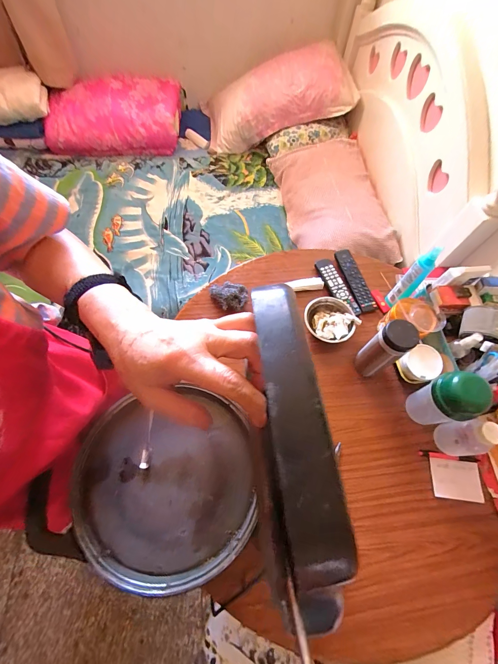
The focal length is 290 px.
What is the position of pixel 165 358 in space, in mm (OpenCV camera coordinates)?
(-64, 20, 227)

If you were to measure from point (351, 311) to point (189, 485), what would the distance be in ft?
1.75

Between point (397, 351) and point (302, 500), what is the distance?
1.604ft

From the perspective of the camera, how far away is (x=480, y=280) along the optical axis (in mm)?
661

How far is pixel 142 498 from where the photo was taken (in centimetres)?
53.5

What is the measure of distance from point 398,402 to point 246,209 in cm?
91.9

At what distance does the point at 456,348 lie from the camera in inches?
24.96

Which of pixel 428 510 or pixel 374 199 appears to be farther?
pixel 374 199

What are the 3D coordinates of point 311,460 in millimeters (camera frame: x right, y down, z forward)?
(34, 69, 158)

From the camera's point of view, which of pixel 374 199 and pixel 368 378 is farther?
pixel 374 199

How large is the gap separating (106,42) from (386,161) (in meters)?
1.24

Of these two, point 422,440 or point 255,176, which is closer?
point 422,440

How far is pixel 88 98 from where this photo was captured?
117.2 cm

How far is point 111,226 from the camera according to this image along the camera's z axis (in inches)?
46.33

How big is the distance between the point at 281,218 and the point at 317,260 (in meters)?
0.47

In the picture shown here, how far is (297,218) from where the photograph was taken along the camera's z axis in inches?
44.54

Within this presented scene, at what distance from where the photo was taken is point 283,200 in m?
1.21

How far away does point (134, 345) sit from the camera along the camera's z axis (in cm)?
24.9

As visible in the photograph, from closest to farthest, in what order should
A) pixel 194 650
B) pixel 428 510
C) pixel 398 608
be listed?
pixel 398 608 < pixel 428 510 < pixel 194 650

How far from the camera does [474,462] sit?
620mm

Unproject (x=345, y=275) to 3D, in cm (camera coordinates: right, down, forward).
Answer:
(25.7, -15.0, 78.1)

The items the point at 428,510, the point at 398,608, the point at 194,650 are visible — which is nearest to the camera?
the point at 398,608

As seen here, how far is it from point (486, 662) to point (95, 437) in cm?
82.0
